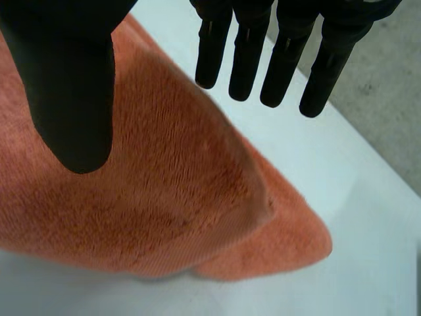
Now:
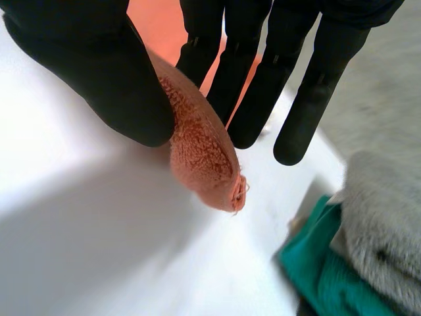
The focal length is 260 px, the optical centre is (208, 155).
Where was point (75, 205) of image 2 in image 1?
out of view
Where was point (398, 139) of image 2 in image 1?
out of view
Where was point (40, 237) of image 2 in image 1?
out of view
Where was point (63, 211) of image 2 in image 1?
out of view
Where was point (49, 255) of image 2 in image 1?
out of view
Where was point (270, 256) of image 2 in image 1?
out of view
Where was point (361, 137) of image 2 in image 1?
out of view
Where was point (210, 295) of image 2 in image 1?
out of view
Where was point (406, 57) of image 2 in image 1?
out of view
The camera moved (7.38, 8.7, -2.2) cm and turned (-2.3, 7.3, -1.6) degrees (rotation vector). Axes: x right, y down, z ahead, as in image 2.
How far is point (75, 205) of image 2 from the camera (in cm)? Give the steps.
In image 1: out of view, so can't triangulate
Depth by eye: about 19.9 cm
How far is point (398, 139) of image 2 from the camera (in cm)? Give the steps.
In image 1: out of view, so can't triangulate
Depth by eye: about 55.0 cm
